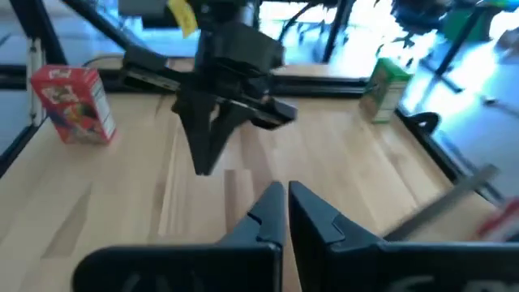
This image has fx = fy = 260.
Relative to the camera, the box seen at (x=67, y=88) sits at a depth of 0.37 m.
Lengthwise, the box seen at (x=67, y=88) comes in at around 0.12 m.
